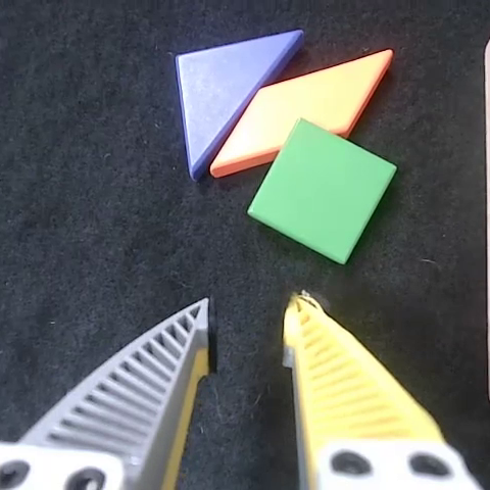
If a divider were set up midway between the purple triangle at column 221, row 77 and the green square, which compartment would the green square end up in, from the camera's view: left or right?
Answer:
right
In a left-right mirrored copy of this photo, which side shows the green square, left or right?
Answer:
left
If a horizontal line swept up the image from its bottom edge, which would it touch first, the purple triangle or the green square?
Answer:
the green square
